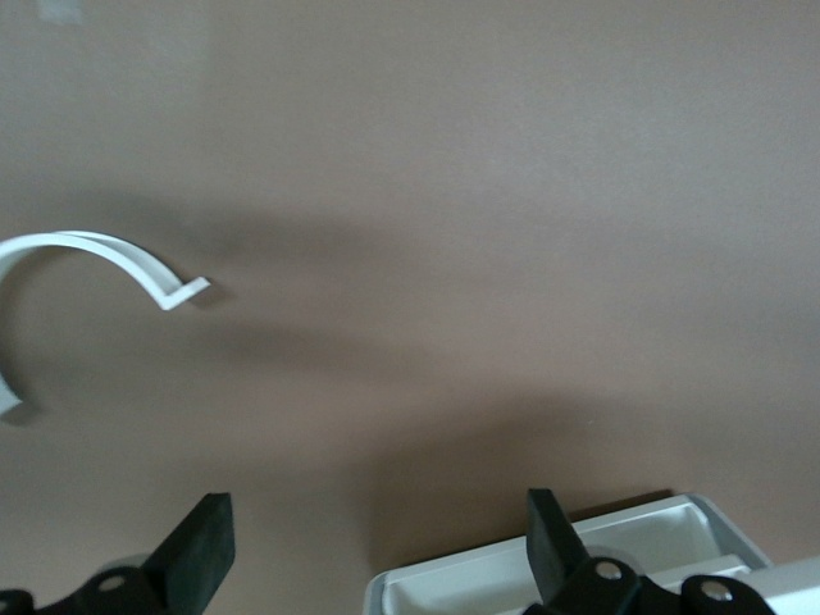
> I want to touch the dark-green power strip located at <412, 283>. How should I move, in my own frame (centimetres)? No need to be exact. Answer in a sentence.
This image doesn't seem to have a dark-green power strip in it.
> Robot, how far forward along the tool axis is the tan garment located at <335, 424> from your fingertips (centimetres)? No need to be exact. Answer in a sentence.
I don't see the tan garment anywhere in the frame.
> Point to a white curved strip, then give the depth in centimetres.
<90, 245>, 32 cm
